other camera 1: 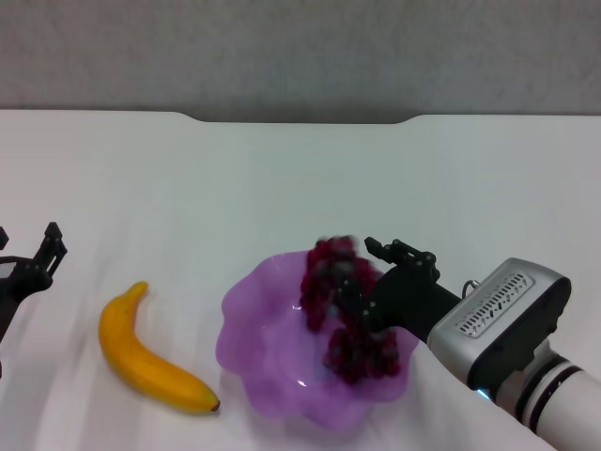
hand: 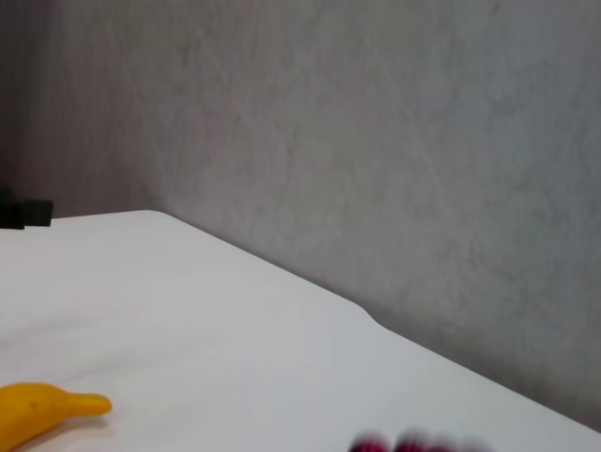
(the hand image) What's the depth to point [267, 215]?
Roughly 790 millimetres
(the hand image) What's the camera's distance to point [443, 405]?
Roughly 522 millimetres
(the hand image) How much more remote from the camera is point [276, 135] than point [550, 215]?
Roughly 218 millimetres
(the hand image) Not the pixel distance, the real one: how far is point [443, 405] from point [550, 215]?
Roughly 205 millimetres
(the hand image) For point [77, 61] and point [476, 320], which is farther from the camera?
Point [77, 61]
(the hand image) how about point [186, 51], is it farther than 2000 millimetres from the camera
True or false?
False
